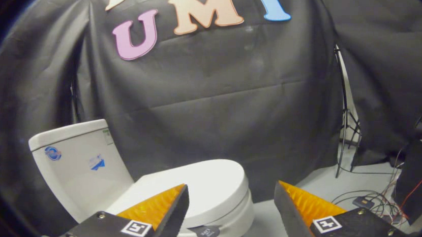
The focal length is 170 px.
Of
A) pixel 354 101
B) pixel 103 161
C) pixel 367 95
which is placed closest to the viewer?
pixel 103 161

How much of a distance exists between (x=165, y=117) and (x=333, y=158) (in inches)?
43.64

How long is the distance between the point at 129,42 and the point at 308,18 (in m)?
1.02

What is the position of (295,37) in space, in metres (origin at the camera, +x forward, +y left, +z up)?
(0.677, -0.410, 0.481)

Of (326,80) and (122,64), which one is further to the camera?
(122,64)

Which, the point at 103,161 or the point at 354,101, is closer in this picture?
the point at 103,161

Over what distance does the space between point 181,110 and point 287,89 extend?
523mm

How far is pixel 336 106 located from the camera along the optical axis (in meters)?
0.76

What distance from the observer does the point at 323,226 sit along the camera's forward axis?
0.05 meters

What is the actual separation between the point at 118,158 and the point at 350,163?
1399 millimetres

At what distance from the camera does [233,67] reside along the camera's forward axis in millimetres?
763

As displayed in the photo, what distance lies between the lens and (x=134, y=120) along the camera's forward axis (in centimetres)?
85.3

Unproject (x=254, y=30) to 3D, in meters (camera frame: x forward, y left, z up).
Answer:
(0.723, -0.203, 0.520)

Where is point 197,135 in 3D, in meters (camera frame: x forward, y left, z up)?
(0.812, 0.067, -0.093)

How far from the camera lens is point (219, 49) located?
0.76 meters

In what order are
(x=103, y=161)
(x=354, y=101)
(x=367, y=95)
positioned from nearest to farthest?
(x=103, y=161) < (x=367, y=95) < (x=354, y=101)

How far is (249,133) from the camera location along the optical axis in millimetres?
770

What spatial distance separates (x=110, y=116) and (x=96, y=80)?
28.6 centimetres

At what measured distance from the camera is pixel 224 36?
0.74 metres

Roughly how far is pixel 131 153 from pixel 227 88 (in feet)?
2.20

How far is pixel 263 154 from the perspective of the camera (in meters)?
0.79

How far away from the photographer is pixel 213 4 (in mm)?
703

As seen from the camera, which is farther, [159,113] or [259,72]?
[159,113]
